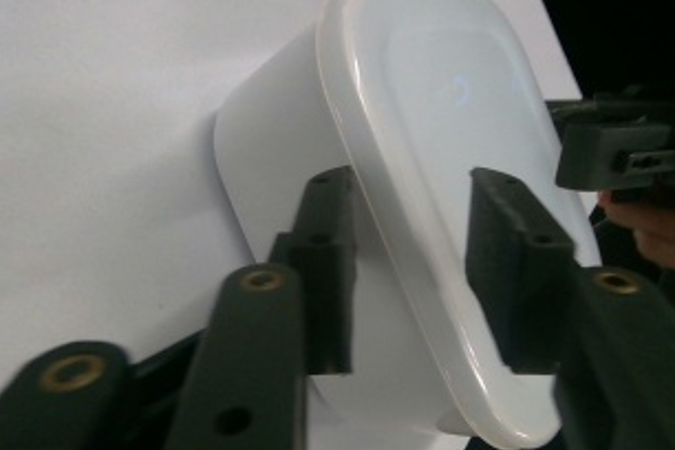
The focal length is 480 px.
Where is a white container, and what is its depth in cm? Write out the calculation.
Location: (398, 95)
Edges: (328, 3), (506, 449)
Size in the image = sqrt((506 - 328)**2 + (449 - 3)**2) = 480 px
Physical size ~ 10.6 cm
Distance = focal length * physical size / size in the image = 480 * 10.6 / 480 = 10.6 cm
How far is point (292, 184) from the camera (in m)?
0.11
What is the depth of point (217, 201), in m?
0.14
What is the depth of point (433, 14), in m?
0.13
